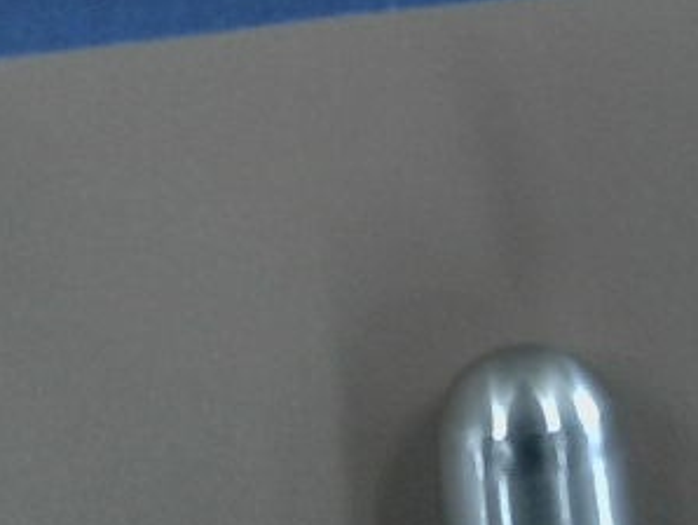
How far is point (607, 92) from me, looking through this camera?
15.0 centimeters
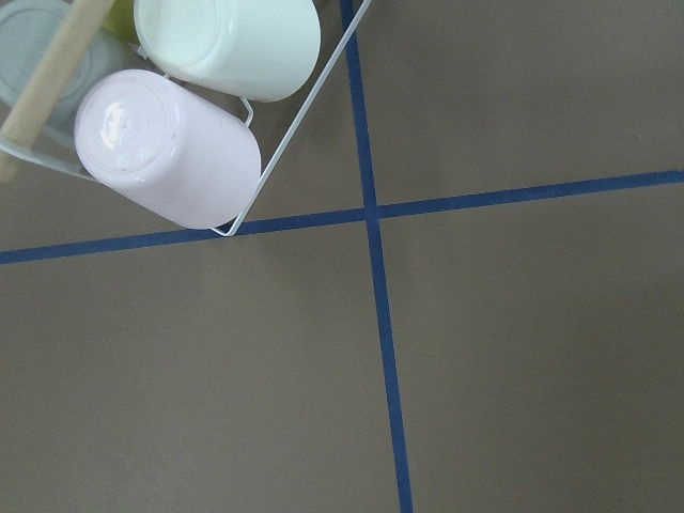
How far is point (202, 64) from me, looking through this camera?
24.1 centimeters
